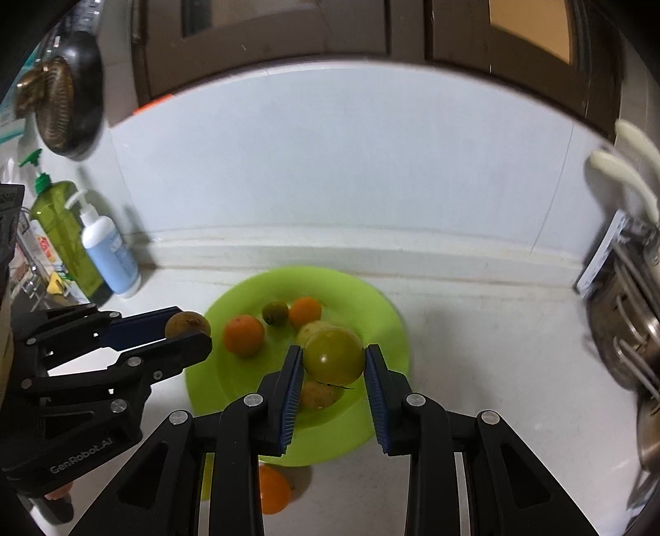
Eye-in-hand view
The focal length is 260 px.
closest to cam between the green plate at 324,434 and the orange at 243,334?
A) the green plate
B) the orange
A

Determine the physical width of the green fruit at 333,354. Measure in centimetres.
2.8cm.

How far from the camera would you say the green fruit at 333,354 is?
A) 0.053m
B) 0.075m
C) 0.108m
C

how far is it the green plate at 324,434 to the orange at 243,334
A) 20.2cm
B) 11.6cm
B

